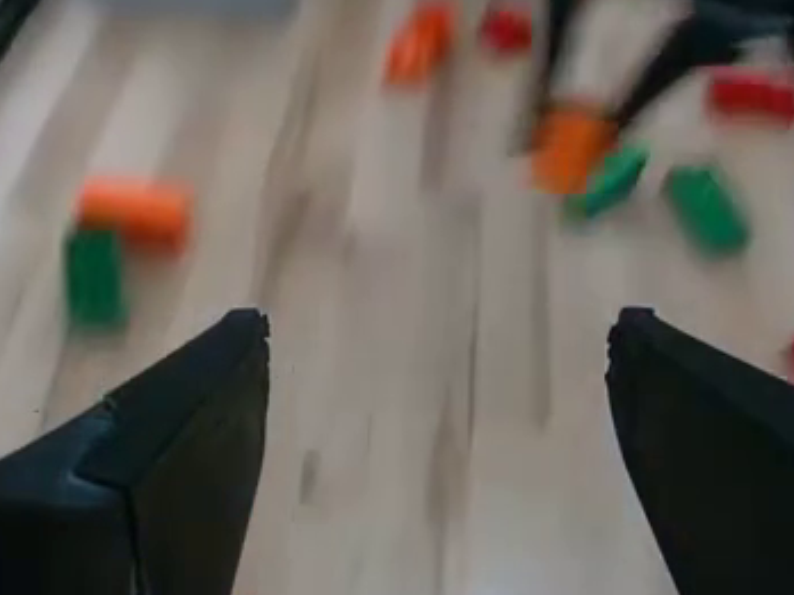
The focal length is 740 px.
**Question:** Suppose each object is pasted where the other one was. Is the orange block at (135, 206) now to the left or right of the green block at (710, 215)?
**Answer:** right

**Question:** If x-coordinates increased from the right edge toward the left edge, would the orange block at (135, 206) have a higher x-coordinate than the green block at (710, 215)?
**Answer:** yes

